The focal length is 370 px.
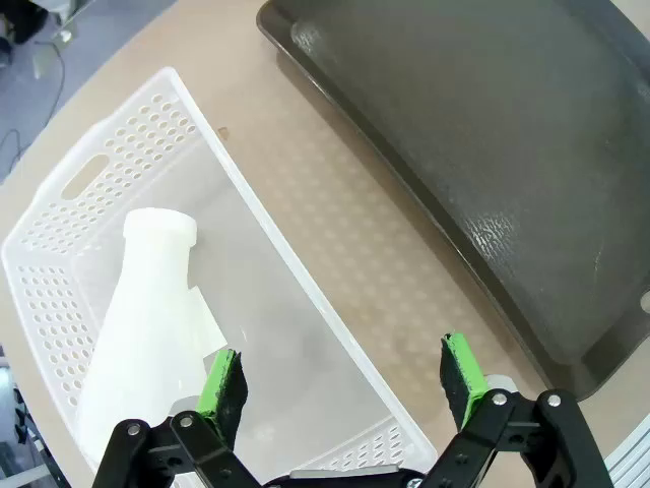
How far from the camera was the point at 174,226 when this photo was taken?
0.227 m

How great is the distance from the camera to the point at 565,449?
68 millimetres

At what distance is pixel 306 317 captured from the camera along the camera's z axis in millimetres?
251

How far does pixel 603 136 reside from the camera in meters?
0.224

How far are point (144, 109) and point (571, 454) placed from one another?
0.925 ft

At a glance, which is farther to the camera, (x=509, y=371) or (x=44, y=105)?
(x=44, y=105)

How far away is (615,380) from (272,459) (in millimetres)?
275

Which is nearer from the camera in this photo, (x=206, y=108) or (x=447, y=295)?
(x=447, y=295)

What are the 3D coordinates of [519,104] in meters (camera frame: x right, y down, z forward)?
(0.150, -0.110, 0.239)

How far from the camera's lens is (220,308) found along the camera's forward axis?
263mm

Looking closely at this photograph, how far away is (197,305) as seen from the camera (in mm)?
262

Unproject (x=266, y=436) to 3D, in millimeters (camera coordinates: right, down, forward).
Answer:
(-43, 140, 247)

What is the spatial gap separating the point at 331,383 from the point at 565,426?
0.606 feet

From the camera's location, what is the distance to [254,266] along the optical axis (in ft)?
0.858

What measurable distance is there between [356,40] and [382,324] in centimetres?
22.4

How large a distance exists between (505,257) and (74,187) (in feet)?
1.059

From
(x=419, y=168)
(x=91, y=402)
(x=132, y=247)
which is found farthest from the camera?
(x=419, y=168)

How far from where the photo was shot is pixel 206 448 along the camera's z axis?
0.267 ft

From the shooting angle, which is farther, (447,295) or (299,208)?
(299,208)

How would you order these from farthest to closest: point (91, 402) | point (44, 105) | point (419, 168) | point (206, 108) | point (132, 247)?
point (44, 105), point (206, 108), point (419, 168), point (132, 247), point (91, 402)

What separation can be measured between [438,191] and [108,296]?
11.07 inches

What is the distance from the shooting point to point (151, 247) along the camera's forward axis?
8.70 inches

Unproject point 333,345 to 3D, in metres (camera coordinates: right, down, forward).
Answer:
(0.007, 0.066, 0.246)
